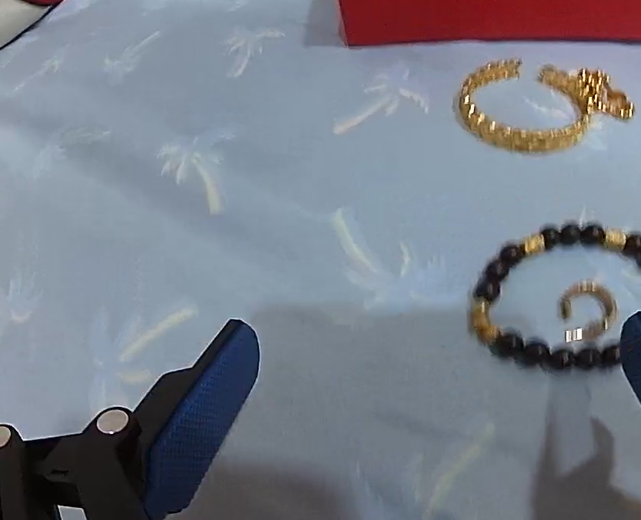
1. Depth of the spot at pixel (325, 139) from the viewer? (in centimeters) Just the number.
19.4
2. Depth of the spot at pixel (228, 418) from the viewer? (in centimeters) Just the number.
10.5
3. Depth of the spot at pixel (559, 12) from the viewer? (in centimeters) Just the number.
18.9
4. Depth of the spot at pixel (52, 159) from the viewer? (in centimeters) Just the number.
22.2
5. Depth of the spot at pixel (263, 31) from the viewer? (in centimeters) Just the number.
25.7
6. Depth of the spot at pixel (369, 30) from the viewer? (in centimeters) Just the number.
22.0
